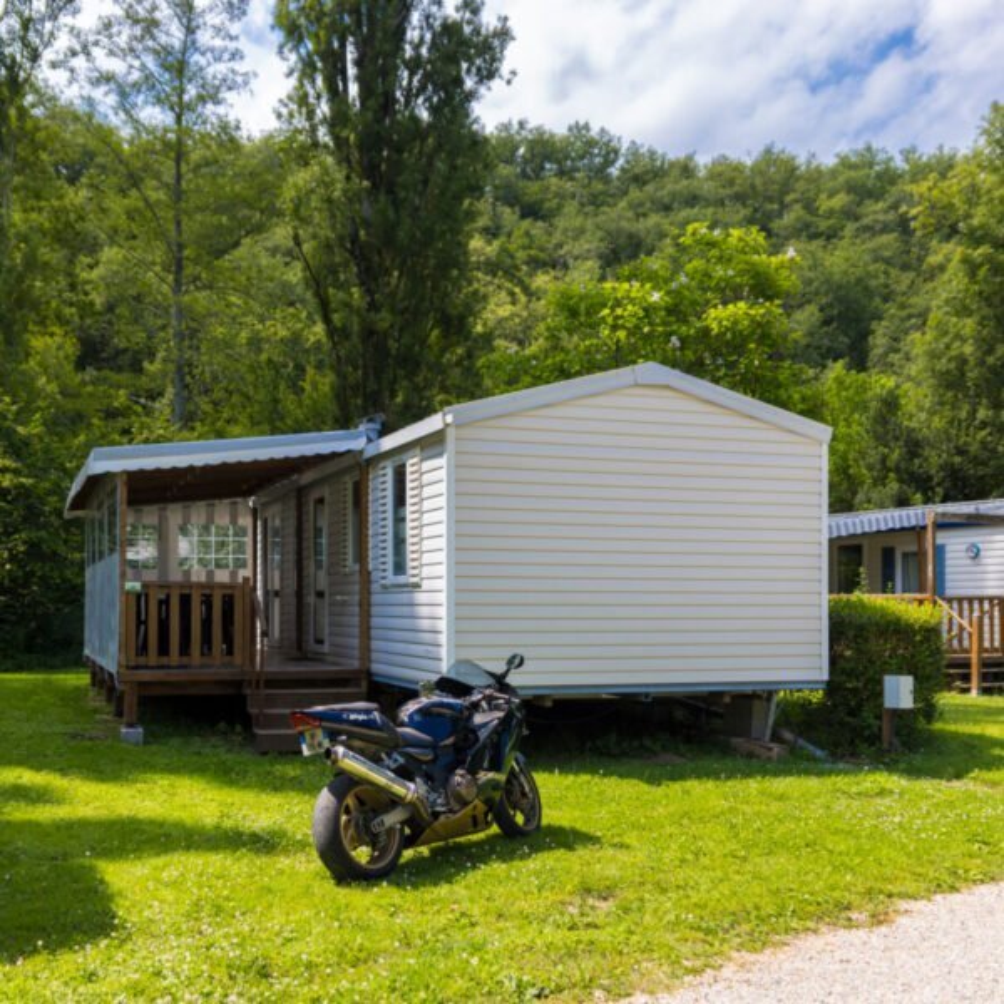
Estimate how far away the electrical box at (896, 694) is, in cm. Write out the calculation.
Edges: (898, 674), (898, 710)
Real span ≈ 32.4 cm
Span in pixels = 710 - 674 = 36 px
Focal length ≈ 1190 px
Distance from the camera = focal length · real span / span in pixels = 1190 · 32.4 / 36 = 1071.0 cm
